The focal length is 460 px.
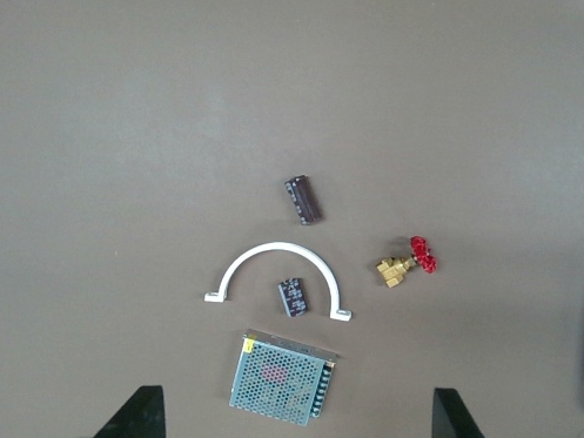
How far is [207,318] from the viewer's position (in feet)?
2.131

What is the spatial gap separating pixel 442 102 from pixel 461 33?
0.299 feet

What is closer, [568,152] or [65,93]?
[568,152]

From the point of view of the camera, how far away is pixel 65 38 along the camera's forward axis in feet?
2.117

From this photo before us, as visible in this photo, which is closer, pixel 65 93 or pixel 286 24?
pixel 286 24

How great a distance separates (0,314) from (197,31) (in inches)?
19.35

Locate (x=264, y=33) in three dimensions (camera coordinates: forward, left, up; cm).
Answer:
(61.5, 3.4, 24.4)

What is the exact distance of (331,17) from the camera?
604 mm

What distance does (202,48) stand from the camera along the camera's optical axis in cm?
62.5

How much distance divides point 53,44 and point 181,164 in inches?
9.26

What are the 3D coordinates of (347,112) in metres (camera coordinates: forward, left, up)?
(0.609, -0.074, 0.142)

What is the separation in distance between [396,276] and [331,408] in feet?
0.710

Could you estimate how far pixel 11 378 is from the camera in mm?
687

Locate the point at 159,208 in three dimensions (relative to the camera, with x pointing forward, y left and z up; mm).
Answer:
(646, 182, 14)

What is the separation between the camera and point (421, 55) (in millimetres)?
594

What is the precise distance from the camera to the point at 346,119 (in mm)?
610

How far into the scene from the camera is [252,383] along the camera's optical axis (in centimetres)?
61.4

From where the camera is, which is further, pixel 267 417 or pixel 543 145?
pixel 267 417

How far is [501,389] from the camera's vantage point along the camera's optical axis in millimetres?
609

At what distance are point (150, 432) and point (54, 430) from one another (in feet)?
2.208

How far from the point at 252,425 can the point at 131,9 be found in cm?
59.9
